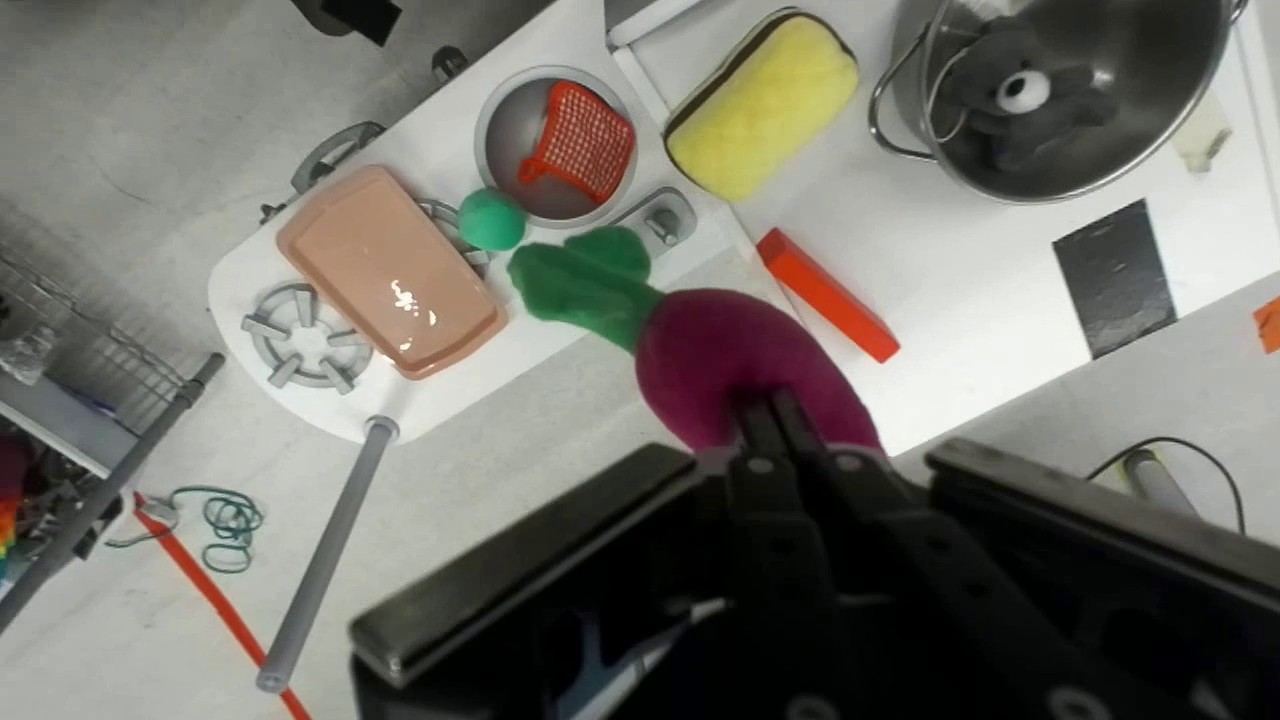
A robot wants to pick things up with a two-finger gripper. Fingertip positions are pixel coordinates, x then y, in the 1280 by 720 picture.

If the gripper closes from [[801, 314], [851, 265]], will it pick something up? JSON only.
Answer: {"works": true}

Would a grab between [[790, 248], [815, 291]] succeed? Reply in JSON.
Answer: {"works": false, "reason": "too_narrow"}

